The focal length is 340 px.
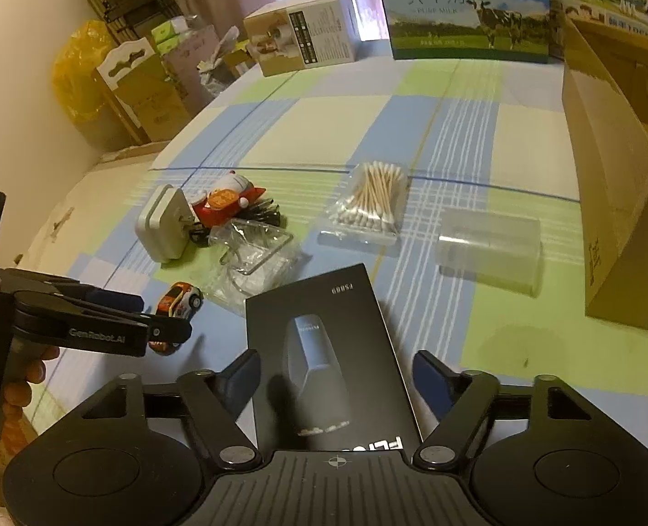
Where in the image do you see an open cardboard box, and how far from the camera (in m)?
[621, 215], 0.134 m

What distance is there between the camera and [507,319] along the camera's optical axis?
20.2cm

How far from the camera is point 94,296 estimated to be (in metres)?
0.235

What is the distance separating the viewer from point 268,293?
0.191m

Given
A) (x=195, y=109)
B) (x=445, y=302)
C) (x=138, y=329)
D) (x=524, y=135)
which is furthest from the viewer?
(x=195, y=109)

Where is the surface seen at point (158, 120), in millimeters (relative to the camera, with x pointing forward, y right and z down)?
(1137, -645, -559)

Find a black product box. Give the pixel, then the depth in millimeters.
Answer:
(333, 333), 175 millimeters

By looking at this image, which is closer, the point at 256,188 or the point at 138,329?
the point at 138,329

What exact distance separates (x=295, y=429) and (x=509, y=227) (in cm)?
19.9

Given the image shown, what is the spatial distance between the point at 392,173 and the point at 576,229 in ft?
0.559

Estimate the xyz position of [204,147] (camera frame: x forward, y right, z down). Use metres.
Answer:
(0.471, -0.180, -0.173)

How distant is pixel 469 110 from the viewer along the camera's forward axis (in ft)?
1.187

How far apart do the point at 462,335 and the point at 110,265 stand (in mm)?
386

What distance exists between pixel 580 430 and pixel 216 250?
31.2cm

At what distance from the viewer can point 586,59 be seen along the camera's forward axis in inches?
7.33

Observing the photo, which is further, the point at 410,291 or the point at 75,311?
the point at 410,291

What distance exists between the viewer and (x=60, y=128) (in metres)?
1.173

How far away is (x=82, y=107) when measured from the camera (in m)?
1.133

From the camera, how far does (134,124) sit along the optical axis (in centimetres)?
120.9
